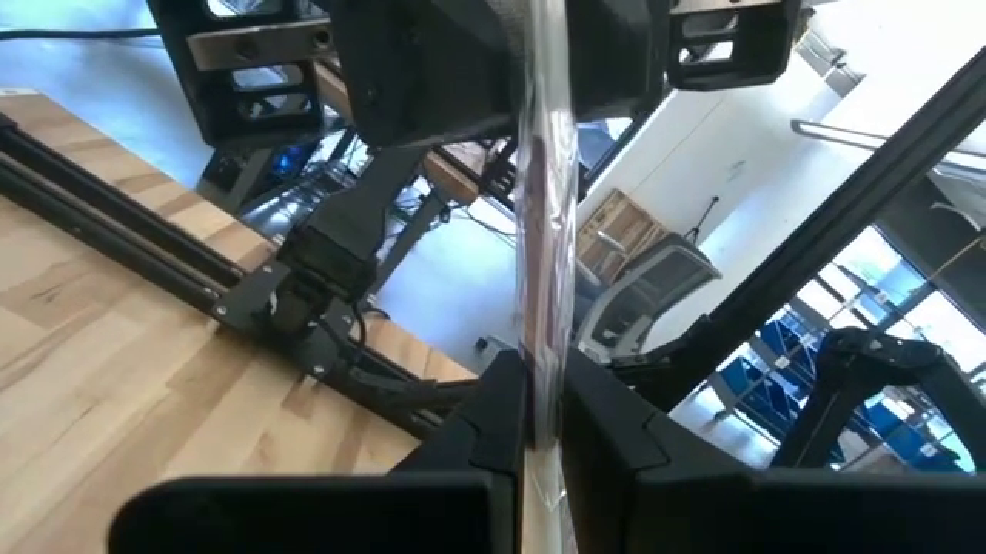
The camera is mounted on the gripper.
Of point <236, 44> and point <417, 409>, point <236, 44> is higher.
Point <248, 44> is 31.5 centimetres above the table.
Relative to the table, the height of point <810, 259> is 39.9 centimetres.
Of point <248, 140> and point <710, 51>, point <248, 140> is lower.
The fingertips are 31.1 centimetres off the table.
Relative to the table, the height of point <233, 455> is 0.0 centimetres.
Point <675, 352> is 24.7 centimetres above the table.
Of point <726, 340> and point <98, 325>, point <98, 325> is lower.
